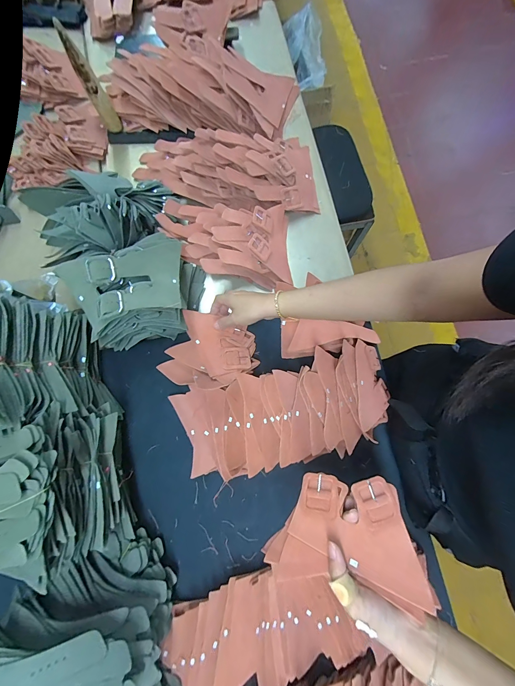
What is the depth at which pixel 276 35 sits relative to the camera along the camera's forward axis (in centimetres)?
77.6

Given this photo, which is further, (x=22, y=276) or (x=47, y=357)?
(x=22, y=276)

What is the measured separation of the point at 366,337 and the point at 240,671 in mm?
578

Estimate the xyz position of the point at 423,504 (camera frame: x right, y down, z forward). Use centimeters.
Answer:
(24.1, 23.4, 42.0)

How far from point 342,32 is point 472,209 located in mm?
1217

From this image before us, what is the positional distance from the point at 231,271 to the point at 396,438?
426mm

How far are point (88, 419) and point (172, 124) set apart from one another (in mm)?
667

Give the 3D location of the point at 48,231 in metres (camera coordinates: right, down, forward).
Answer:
(-0.381, -0.203, 0.529)

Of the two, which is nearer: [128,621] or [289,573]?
[289,573]

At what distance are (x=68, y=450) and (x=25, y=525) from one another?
106 mm

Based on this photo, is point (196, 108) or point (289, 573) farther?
point (196, 108)

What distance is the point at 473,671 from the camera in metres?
0.274

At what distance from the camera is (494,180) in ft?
4.936

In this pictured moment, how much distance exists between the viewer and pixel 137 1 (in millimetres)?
768

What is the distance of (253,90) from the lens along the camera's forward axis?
66.3 centimetres

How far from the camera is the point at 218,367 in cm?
51.9

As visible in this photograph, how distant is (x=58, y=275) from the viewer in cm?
52.5

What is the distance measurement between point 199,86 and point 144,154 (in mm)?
191

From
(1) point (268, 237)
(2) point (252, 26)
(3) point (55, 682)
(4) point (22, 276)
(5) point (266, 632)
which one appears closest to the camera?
(3) point (55, 682)

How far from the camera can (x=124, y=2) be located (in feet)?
2.402

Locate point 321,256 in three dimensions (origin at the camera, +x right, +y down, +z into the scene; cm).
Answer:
(14.4, -19.4, 65.4)

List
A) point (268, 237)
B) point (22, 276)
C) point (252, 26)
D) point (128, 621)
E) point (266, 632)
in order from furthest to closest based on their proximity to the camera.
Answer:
point (252, 26), point (22, 276), point (268, 237), point (266, 632), point (128, 621)

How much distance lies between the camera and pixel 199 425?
21.22 inches
